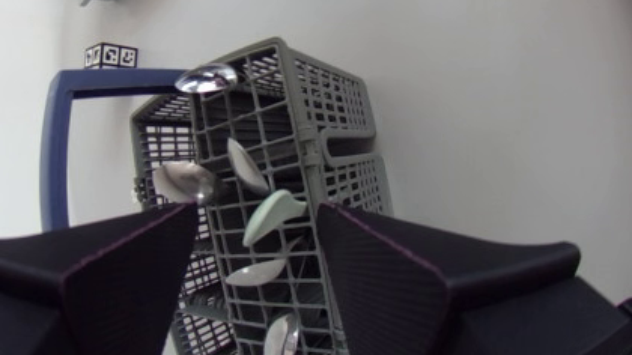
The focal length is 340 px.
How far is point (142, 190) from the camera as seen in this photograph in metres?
0.23

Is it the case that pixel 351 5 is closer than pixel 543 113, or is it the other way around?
pixel 543 113

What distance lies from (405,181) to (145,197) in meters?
0.20

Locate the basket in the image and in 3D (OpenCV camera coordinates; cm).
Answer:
(297, 140), at (-0.9, -1.7, 15.8)

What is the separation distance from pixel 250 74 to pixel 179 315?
0.19 meters

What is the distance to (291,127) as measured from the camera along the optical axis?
0.17 meters

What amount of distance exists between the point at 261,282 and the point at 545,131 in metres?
0.21

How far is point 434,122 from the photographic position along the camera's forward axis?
0.790 ft

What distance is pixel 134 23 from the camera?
0.41 meters

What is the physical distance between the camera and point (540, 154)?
20.5 cm

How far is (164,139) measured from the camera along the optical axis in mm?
253

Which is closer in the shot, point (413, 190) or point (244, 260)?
point (244, 260)

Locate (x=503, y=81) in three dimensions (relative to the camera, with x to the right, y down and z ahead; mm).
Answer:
(137, -61, 212)

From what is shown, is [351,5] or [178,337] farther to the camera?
[351,5]

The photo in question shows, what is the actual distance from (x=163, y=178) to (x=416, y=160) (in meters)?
0.18

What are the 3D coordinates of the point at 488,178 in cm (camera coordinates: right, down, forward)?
(12.5, 0.5, 22.6)

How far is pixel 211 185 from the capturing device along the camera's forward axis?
177 millimetres

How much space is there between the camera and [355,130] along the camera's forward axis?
0.23 m
